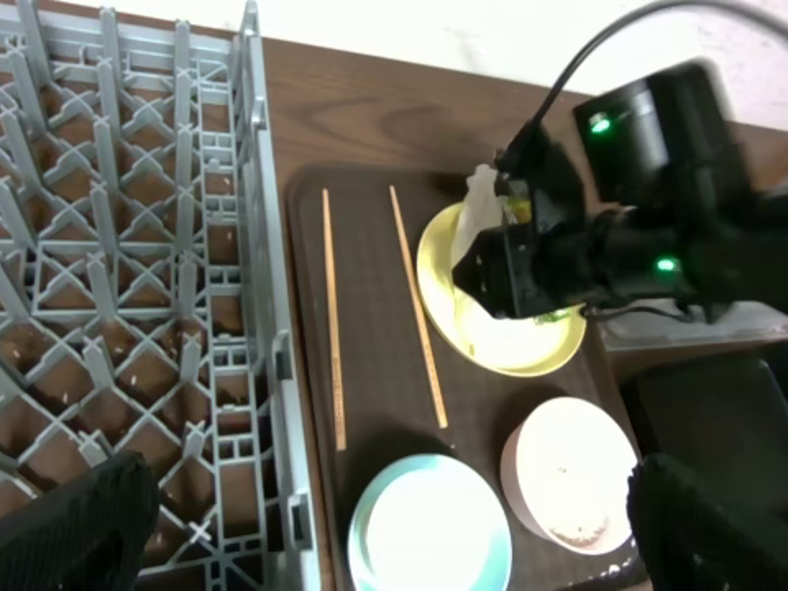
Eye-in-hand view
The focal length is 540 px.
**What do the fingertips have to move, sideways, up/down and forward/back, to reach the light blue bowl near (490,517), in cm?**
7.6 to the right; 24.4 down; 20.7 forward

**What forward distance along the tool axis separates the fingertips from the brown tray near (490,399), in cm? Number only.**
31.5

**Tell the distance of the fingers tips to the round yellow plate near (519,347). In cm, please. Number only.**
43.0

**Measure the sideways offset of the brown tray from the jaws. In cm, please.**
9.2 to the right

